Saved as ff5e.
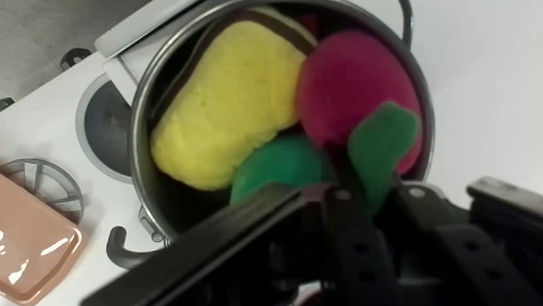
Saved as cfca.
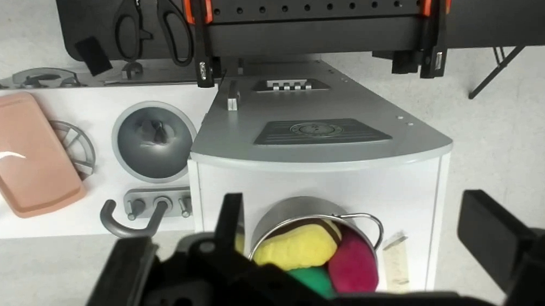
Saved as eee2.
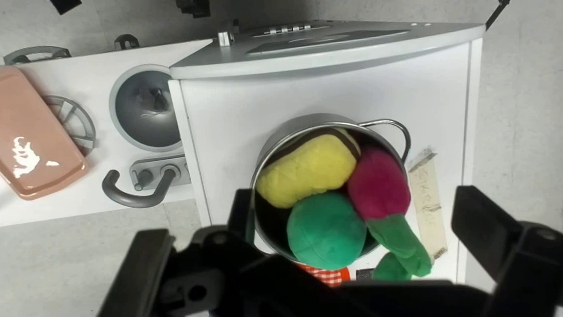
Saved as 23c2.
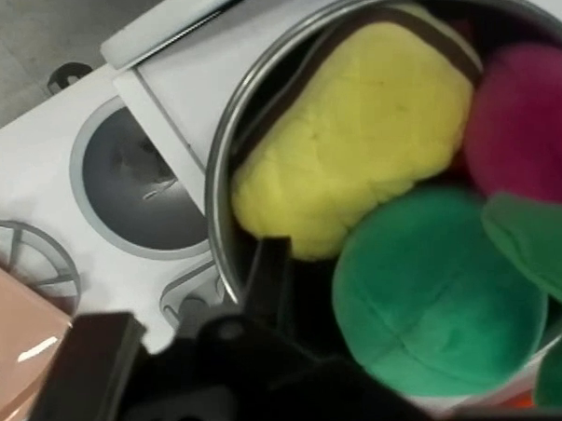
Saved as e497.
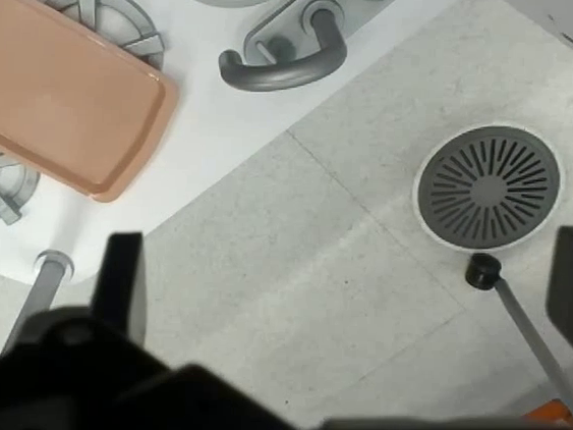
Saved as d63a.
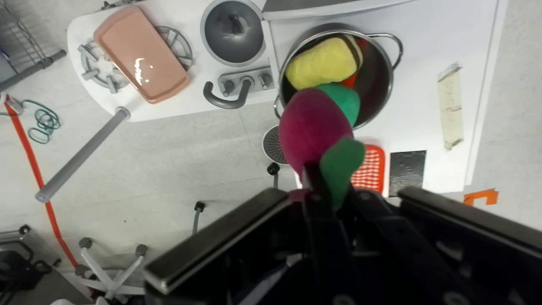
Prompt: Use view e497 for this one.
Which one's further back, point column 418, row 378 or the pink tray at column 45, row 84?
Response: Point column 418, row 378

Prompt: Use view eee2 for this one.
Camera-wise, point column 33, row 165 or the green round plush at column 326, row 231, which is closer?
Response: The green round plush at column 326, row 231

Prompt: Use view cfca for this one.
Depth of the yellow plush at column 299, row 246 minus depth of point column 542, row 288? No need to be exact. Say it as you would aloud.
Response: Twenty-six centimetres

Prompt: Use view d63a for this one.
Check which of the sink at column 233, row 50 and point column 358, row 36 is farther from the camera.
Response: The sink at column 233, row 50

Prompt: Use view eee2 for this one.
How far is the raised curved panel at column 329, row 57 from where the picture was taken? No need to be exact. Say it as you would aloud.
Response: Twenty-four centimetres

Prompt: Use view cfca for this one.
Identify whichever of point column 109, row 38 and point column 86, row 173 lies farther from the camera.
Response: Point column 86, row 173

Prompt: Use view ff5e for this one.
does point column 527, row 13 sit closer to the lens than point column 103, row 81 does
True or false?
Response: True

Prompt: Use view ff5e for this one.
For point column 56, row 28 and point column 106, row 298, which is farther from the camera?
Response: Point column 56, row 28

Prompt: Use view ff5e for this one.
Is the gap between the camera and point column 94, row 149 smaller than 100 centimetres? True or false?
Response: True

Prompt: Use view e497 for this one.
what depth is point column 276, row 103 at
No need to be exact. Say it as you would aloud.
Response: Seventy centimetres

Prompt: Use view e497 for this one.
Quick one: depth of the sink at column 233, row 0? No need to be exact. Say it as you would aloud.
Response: Sixty-six centimetres

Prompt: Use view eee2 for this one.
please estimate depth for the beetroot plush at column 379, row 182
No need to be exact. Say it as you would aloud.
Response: Twenty-five centimetres

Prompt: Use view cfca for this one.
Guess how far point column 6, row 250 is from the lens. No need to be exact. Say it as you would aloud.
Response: One hundred thirty-one centimetres

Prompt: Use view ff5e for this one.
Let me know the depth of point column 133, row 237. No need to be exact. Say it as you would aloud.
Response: Sixty-seven centimetres

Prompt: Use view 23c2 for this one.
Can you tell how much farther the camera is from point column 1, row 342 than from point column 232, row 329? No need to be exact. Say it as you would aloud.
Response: Fifty-five centimetres

